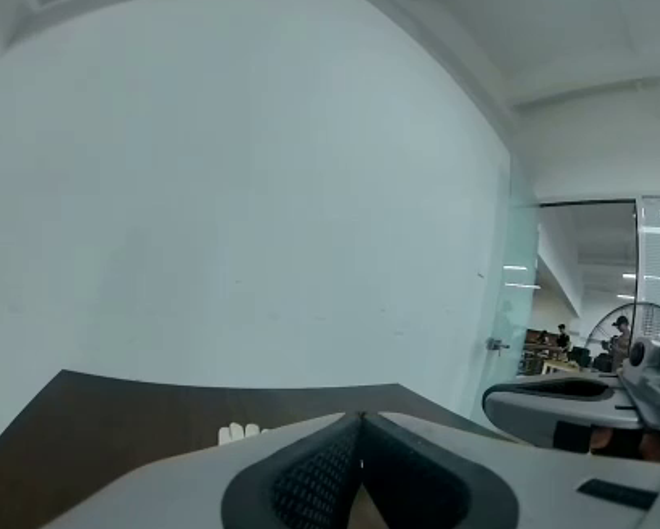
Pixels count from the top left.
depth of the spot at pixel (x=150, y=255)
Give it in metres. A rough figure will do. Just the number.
0.62

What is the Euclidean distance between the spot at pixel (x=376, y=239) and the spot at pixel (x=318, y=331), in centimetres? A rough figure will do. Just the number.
46

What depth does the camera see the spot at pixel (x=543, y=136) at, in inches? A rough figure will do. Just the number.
86

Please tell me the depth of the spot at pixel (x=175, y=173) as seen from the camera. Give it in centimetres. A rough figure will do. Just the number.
66

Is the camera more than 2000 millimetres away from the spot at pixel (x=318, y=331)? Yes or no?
No.

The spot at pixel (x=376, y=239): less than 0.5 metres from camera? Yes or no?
No.

